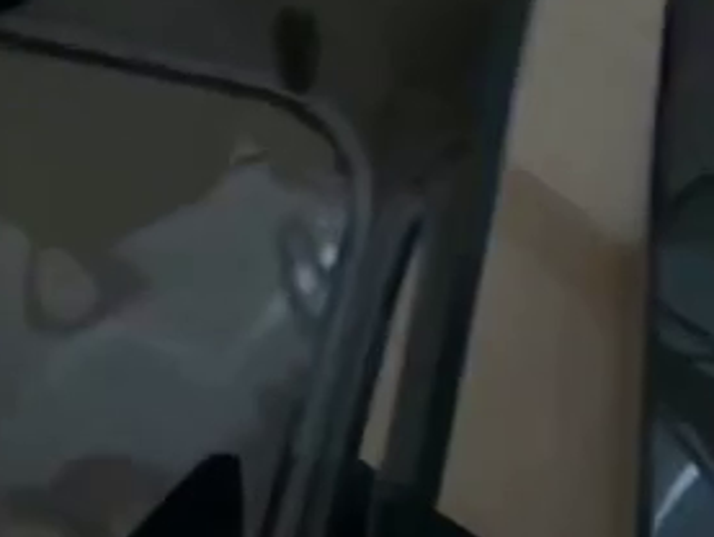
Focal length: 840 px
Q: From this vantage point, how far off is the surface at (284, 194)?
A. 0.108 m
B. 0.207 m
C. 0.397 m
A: B. 0.207 m
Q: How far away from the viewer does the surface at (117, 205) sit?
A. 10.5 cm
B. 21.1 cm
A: B. 21.1 cm
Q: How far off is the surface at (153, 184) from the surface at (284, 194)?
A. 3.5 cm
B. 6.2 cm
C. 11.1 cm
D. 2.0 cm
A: A. 3.5 cm
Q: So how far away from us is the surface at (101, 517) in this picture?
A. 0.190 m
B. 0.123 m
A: A. 0.190 m
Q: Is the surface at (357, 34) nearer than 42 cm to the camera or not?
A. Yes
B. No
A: A. Yes
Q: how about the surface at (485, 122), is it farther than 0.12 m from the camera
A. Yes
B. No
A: A. Yes
